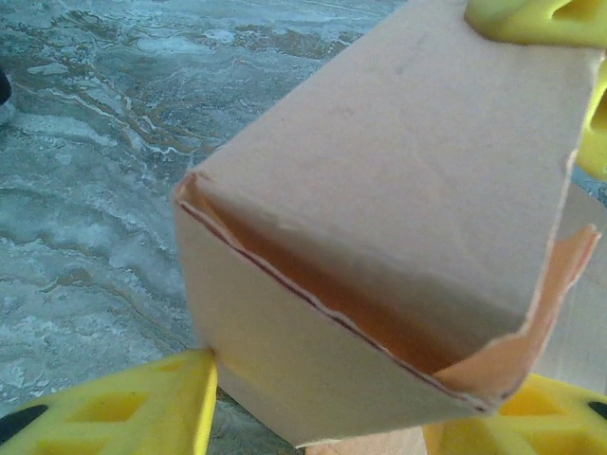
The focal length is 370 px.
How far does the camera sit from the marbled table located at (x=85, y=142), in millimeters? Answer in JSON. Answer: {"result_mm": 163}
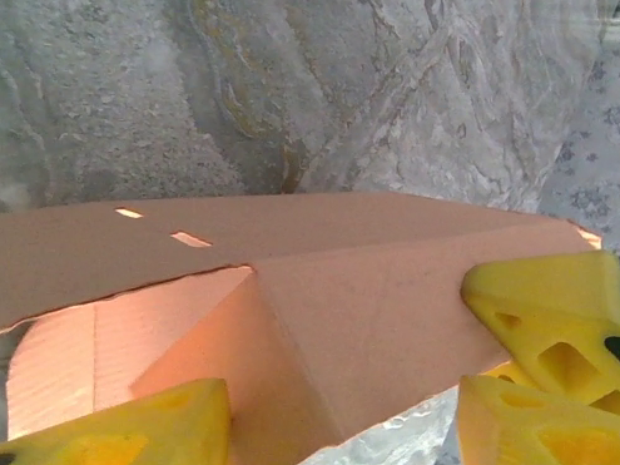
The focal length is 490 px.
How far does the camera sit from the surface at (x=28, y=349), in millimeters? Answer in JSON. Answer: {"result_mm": 193}
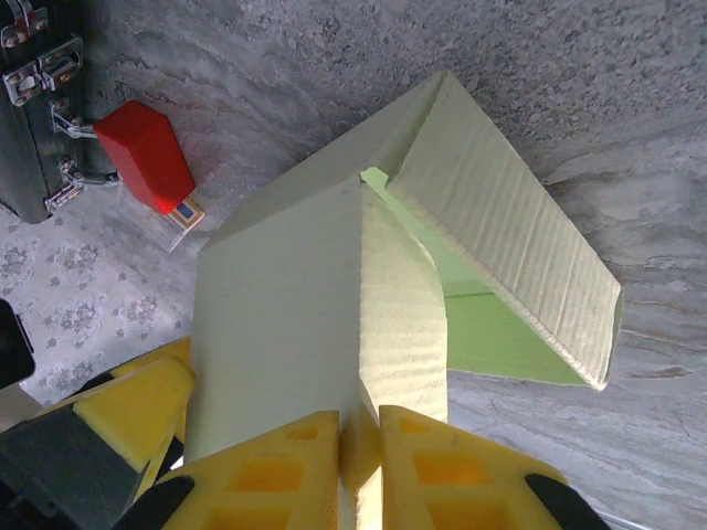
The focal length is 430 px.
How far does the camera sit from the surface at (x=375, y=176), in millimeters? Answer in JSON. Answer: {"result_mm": 95}
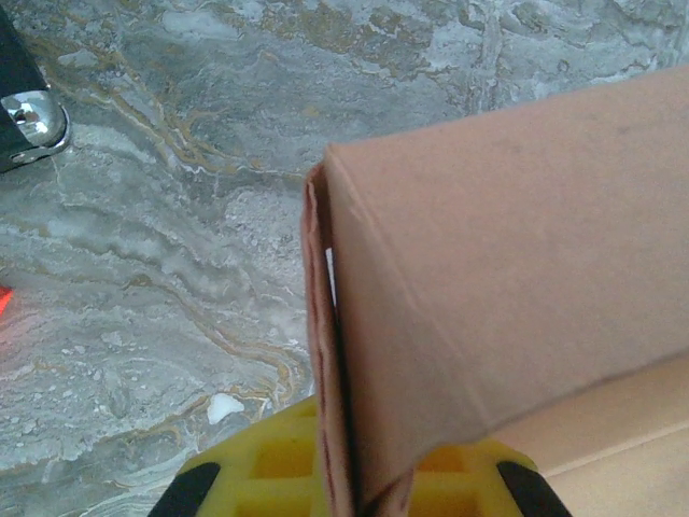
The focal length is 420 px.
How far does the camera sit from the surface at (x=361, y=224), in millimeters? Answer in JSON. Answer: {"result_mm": 74}
